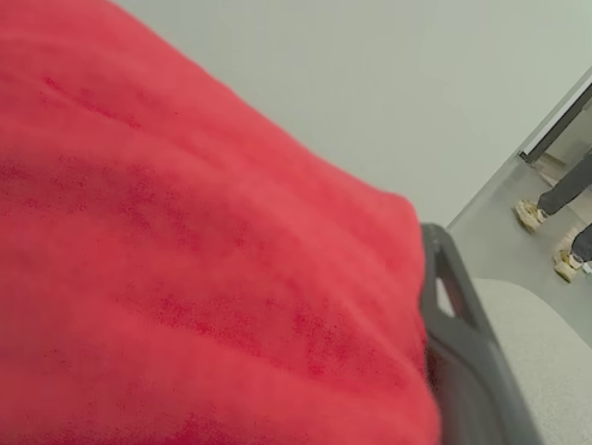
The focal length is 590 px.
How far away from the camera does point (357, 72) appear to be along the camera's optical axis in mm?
771

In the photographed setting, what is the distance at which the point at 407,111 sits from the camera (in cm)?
85.9

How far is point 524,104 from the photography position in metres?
0.96

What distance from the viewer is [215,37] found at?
0.66m

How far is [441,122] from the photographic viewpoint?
90.5 centimetres

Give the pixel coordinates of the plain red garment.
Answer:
[39, 300]

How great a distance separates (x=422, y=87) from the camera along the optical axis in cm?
83.6

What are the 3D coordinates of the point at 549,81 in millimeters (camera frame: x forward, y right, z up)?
(947, 423, 240)

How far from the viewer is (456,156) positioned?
0.99 metres

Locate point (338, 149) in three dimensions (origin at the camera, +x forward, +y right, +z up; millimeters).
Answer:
(853, 61, 106)

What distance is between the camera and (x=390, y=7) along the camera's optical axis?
71.7 centimetres
